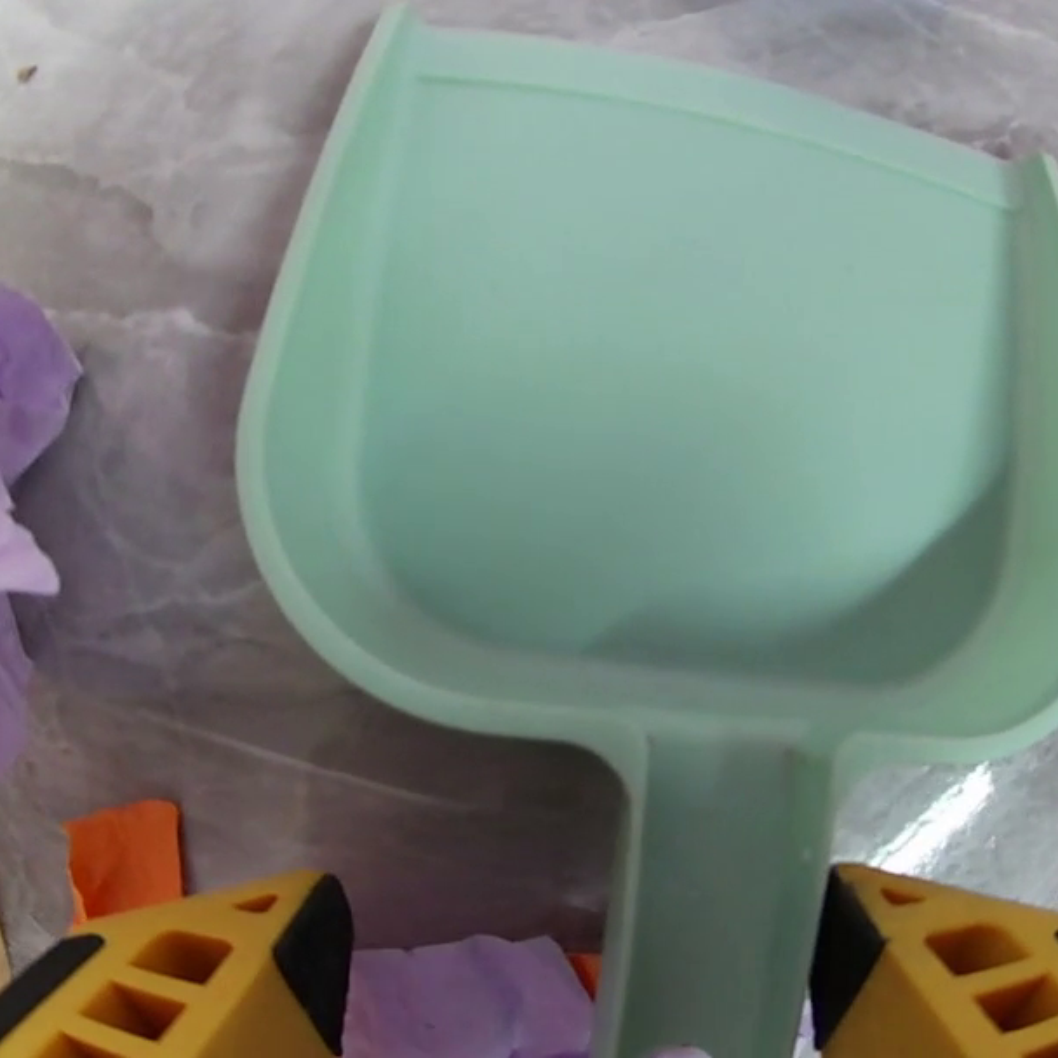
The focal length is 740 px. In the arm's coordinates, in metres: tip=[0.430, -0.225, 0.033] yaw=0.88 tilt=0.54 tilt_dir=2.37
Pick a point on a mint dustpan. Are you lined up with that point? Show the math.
Mint dustpan: at (677, 442)
Going straight down, the gripper lands at: (602, 902)
Gap right in the image ≈ 0.014 m
Gap up in the image ≈ 0.066 m
Image right, in the arm's axes = (cos(yaw), sin(yaw)) = (cos(0.88), sin(0.88)) = (0.637, 0.771)
Image up, in the arm's axes = (-sin(yaw), cos(yaw)) = (-0.771, 0.637)
Move = gap right × image right + gap up × image up = 0.014 × (0.637, 0.771) + 0.066 × (-0.771, 0.637) = (-0.042, 0.053) m
Target = tip + move = (0.430, -0.225) + (-0.042, 0.053) = (0.388, -0.172) m
Distance to move = √((-0.042)² + 0.053²) = 0.068 m
Lined up (within 0.02 m)? 0.068 ≥ 0.02, so no
